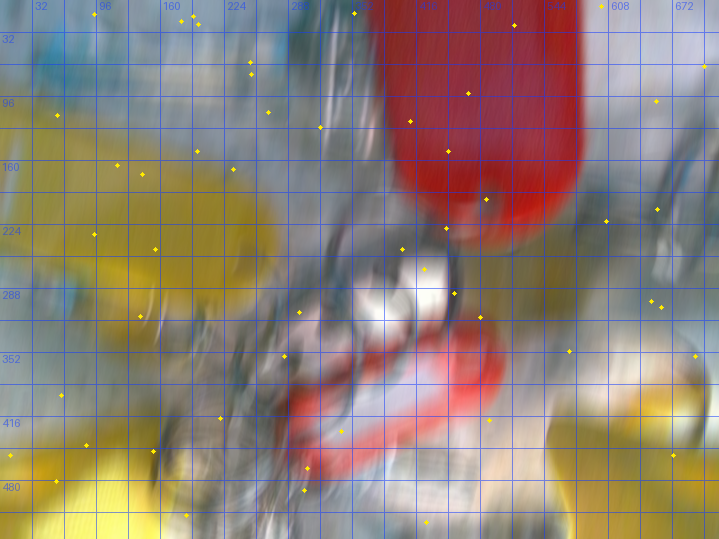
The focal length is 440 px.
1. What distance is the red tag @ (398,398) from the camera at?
84 mm
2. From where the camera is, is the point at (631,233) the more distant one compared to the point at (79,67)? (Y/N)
Y
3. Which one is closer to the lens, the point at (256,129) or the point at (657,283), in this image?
The point at (256,129)
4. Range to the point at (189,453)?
96 mm
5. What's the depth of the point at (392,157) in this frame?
64 mm
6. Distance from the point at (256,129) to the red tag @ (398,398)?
54 mm
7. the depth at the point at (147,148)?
60 mm
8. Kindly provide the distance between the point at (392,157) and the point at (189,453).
78 mm
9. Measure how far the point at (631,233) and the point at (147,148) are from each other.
80 mm
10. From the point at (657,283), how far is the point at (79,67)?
101 mm
